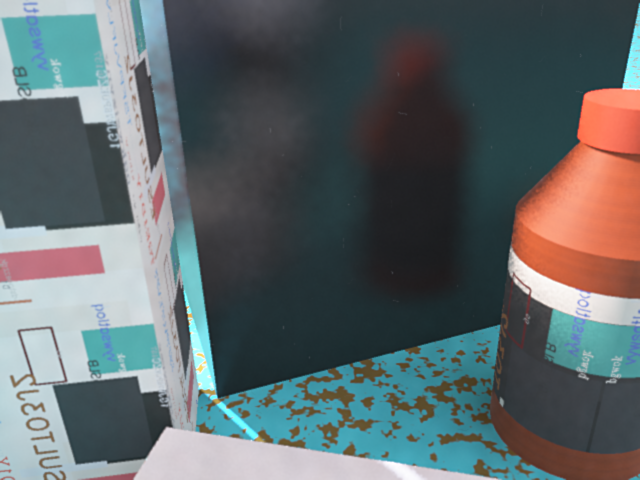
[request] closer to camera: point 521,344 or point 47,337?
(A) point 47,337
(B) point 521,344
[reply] (A) point 47,337
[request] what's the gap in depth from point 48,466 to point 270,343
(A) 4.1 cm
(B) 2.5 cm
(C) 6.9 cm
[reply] (C) 6.9 cm
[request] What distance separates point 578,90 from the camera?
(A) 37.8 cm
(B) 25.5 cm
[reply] (B) 25.5 cm
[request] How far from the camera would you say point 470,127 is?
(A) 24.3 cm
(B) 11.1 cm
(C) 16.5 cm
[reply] (A) 24.3 cm
